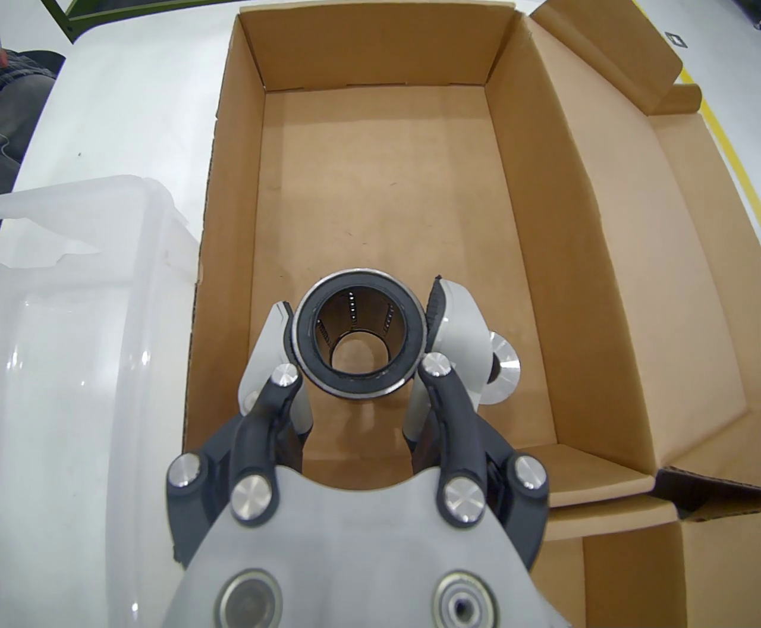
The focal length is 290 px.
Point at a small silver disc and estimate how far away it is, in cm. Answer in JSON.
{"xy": [502, 369], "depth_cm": 14.1}
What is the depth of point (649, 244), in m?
0.166
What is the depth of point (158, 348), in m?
0.112
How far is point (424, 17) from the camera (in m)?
0.201
